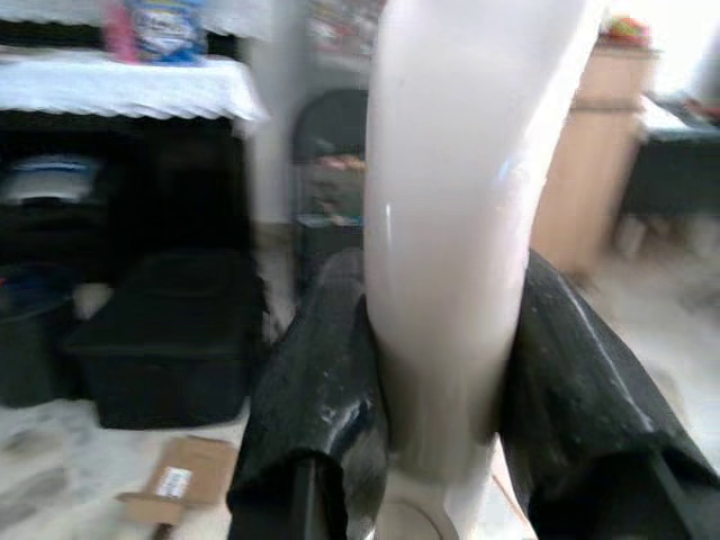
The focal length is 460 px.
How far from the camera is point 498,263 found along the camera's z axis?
0.06 metres

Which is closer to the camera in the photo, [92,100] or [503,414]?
[503,414]

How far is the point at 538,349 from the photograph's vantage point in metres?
0.06

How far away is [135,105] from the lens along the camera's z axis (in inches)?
42.25

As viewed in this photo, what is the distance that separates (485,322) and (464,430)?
1.9 centimetres

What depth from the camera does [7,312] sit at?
0.97 m

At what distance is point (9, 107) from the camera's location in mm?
1027

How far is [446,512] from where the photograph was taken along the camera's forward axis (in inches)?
3.08

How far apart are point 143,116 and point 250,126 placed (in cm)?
25.1

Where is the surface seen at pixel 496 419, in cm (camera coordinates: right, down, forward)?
(2.1, 2.5, 7.2)

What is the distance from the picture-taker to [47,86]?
1.02 meters

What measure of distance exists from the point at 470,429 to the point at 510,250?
0.094 feet

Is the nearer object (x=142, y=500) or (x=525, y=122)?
(x=525, y=122)

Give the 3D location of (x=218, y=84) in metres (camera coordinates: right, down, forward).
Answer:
(-0.342, -0.427, 1.088)

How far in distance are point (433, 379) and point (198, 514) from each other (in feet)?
3.36

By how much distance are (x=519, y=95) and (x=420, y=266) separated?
0.079ft

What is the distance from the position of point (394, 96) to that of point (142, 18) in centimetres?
125.0

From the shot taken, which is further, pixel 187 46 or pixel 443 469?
pixel 187 46

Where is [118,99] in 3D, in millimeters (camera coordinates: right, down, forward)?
(-568, -382, 1060)

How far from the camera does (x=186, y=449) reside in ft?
3.26

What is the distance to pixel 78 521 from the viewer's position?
2.857 feet
